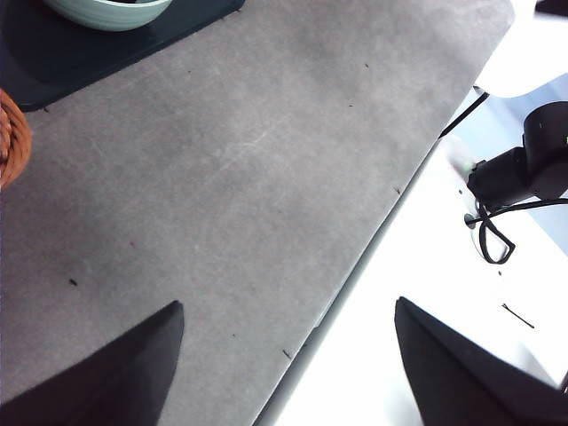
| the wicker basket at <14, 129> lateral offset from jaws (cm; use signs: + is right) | -14.4 |
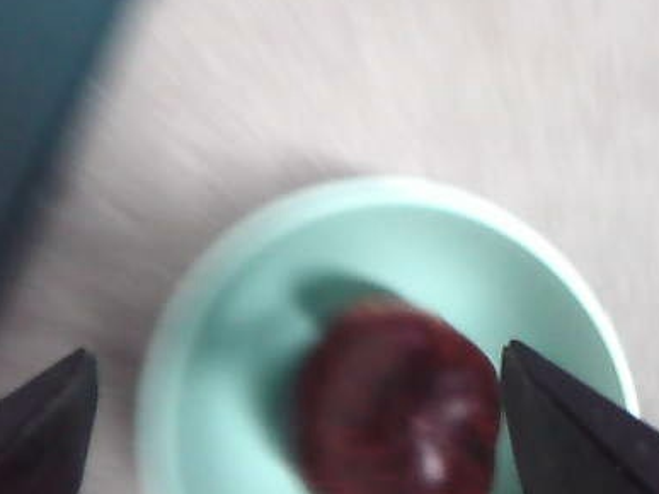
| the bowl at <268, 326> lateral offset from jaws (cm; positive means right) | -1.2 |
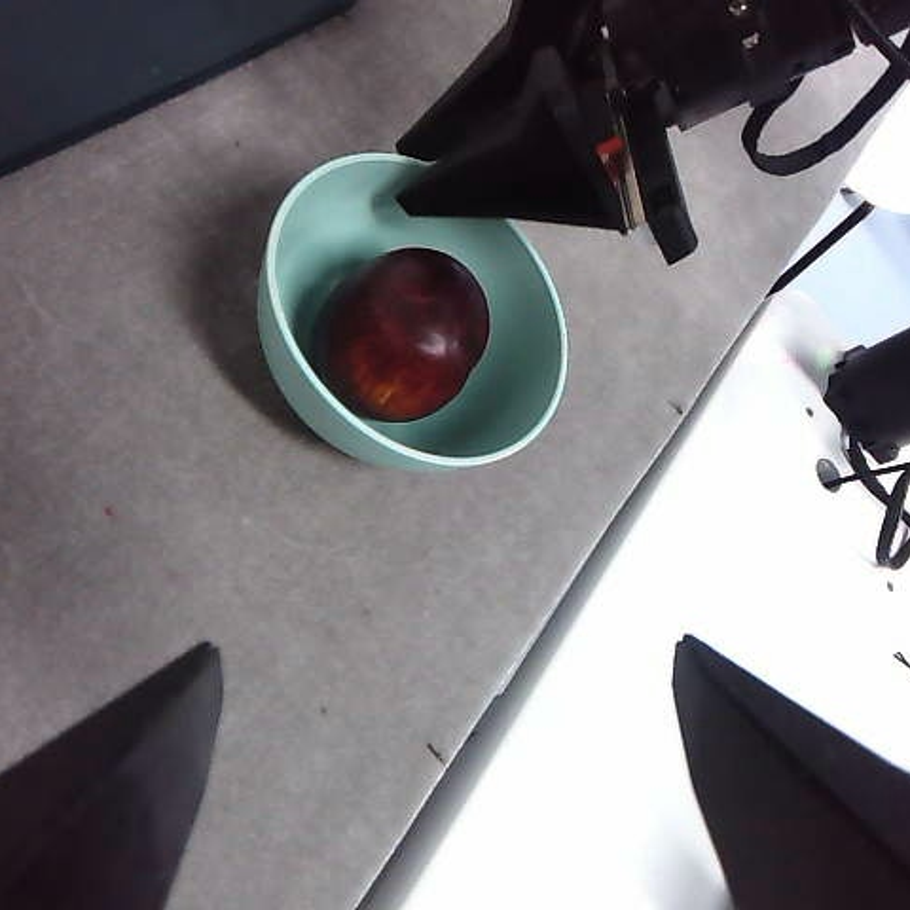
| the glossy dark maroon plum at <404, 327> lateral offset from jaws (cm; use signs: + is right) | -1.7 |
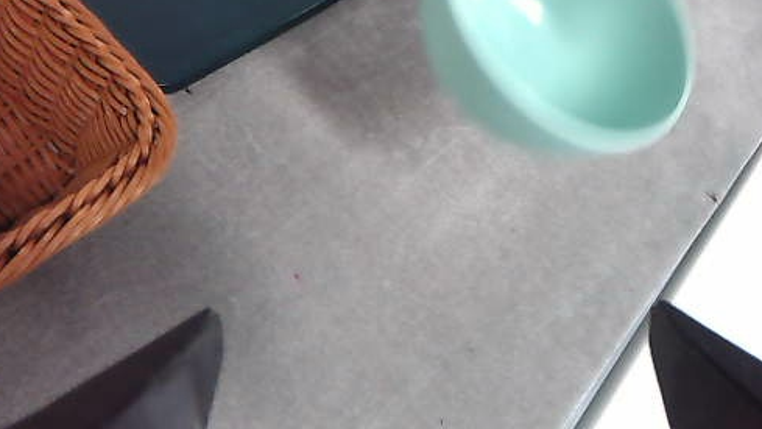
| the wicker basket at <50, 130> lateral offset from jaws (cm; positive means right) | -17.2 |
